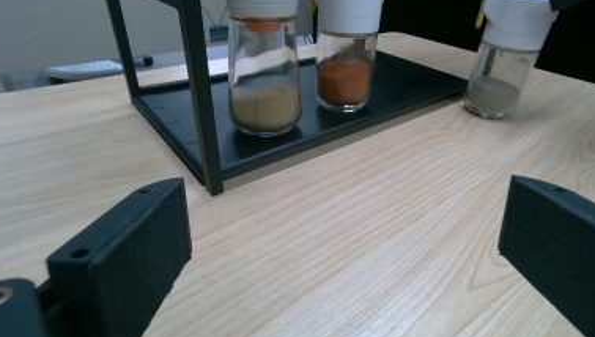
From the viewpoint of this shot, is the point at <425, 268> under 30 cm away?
yes
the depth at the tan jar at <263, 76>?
roughly 29.7 cm
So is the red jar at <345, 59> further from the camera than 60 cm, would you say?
no
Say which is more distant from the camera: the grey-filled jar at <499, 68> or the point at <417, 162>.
the grey-filled jar at <499, 68>
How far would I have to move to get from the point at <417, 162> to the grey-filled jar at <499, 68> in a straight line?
roughly 16.9 cm
